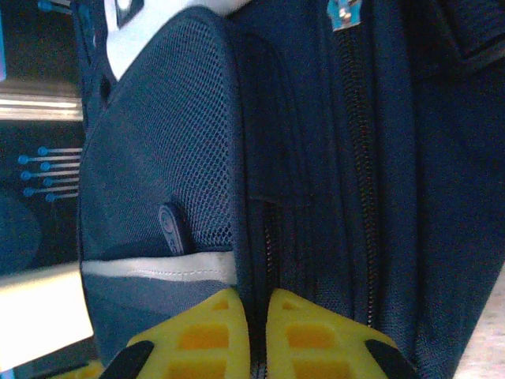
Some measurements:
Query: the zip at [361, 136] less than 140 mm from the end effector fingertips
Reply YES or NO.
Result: YES
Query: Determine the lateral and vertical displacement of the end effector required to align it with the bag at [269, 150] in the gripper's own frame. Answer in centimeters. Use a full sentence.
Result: To line the gripper up with the bag at [269, 150] in its own frame, it should move 0.3 cm to the right and 4.3 cm up.
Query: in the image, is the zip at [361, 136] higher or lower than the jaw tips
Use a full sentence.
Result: In the image, the zip at [361, 136] appears higher than the jaw tips.
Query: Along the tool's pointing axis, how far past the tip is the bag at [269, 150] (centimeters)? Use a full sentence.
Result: The bag at [269, 150] lies ahead of the gripper tips, along the gripper axis, by 2.0 cm.
